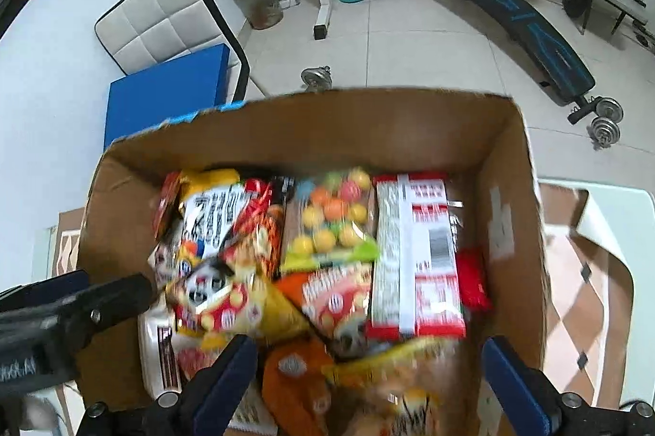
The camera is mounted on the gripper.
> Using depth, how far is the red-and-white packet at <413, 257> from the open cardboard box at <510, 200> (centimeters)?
7.5 centimeters
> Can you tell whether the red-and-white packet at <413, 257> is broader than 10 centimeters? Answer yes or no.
No
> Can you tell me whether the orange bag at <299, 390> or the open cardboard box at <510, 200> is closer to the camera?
The open cardboard box
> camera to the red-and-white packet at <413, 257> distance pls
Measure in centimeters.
19.8 centimeters
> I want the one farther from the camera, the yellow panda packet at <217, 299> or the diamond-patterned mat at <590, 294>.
The diamond-patterned mat
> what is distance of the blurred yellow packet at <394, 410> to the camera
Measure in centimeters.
16.3 centimeters
